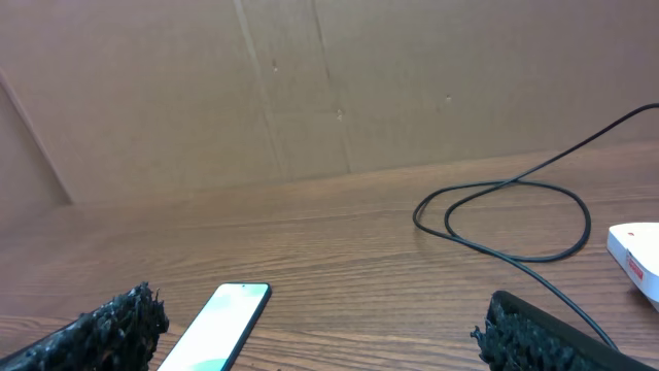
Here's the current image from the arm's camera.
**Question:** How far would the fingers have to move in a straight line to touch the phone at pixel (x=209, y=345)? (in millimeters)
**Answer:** about 300 mm

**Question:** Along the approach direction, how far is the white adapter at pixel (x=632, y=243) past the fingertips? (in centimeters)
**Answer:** about 18 cm

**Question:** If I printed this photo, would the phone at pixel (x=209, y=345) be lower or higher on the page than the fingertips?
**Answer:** lower

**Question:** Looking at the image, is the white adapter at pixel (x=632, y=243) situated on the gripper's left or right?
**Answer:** right

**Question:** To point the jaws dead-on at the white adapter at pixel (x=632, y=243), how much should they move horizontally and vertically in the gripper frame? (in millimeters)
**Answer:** right by 270 mm, then down by 99 mm

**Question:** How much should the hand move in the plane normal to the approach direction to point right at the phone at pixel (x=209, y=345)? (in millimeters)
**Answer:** left by 120 mm, then down by 219 mm

